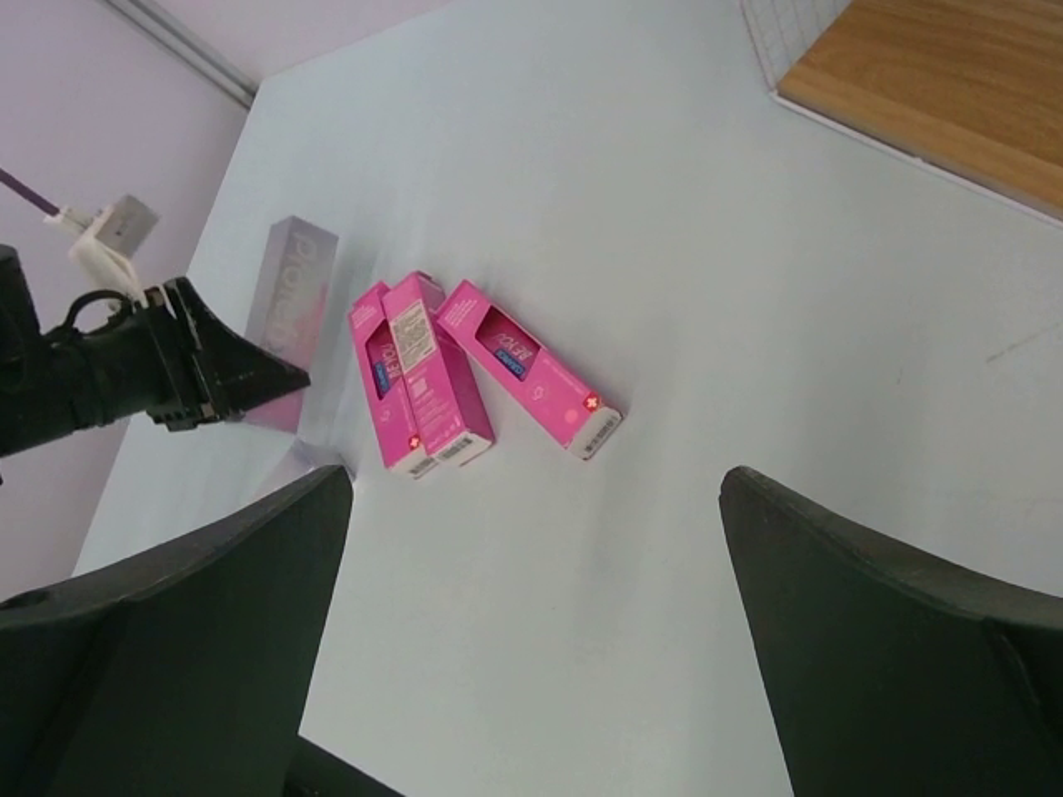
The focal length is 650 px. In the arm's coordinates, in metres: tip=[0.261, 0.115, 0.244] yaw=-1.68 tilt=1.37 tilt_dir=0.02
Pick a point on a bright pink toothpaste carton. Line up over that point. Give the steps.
Bright pink toothpaste carton: pixel (567, 407)
Going straight down, the gripper lands at: (783, 601)
Error right in the image: about -0.098 m
Error up in the image: about 0.116 m
Image right, in the arm's axes = (cos(yaw), sin(yaw)) = (cos(-1.68), sin(-1.68)) = (-0.109, -0.994)
Image up, in the arm's axes = (-sin(yaw), cos(yaw)) = (0.994, -0.109)
Move = error right * image right + error up * image up = -0.098 * (-0.109, -0.994) + 0.116 * (0.994, -0.109) = (0.126, 0.085) m
Goal = tip + move = (0.261, 0.115) + (0.126, 0.085) = (0.387, 0.200) m
Distance to move = sqrt(0.126^2 + 0.085^2) = 0.152 m
Lined up already (within 0.02 m)? 0.152 >= 0.02, so no
